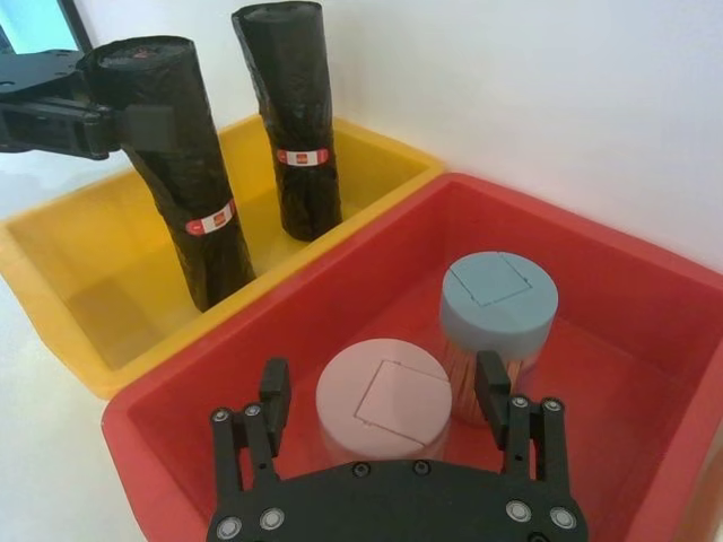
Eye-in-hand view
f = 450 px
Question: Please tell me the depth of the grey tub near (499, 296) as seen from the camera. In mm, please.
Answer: around 183mm

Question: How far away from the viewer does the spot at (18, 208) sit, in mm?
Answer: around 417mm

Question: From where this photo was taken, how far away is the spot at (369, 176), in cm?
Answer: around 33.9cm

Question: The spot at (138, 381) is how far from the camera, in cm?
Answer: around 18.3cm

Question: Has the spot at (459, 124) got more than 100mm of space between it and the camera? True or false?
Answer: true

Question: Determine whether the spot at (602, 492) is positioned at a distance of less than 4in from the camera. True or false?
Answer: false

